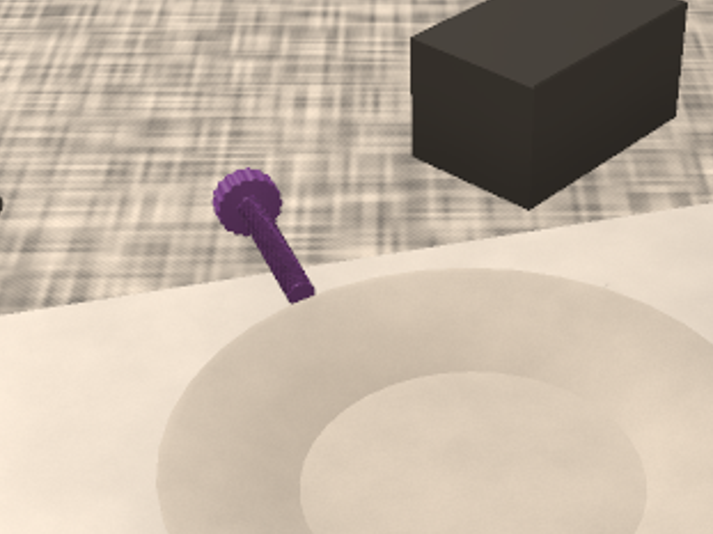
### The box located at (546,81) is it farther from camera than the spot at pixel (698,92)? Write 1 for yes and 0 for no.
0

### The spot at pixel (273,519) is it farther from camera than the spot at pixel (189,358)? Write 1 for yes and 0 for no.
0

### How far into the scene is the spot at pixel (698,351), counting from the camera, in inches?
The spot at pixel (698,351) has a depth from the camera of 19 inches.

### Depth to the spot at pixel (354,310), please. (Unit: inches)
The spot at pixel (354,310) is at a depth of 20 inches.

